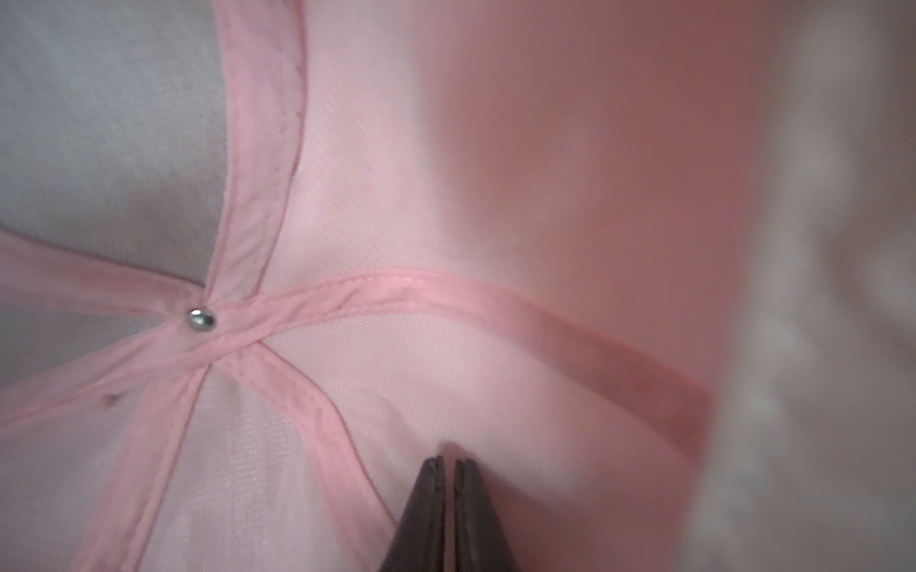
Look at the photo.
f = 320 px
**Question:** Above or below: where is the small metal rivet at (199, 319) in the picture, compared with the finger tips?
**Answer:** above

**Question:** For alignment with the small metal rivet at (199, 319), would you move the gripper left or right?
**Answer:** left

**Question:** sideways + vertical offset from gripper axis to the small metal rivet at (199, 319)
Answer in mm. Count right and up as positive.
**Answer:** -78, 35

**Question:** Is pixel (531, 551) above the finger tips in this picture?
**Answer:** no

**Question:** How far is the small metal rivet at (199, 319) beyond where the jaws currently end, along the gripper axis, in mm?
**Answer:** 22

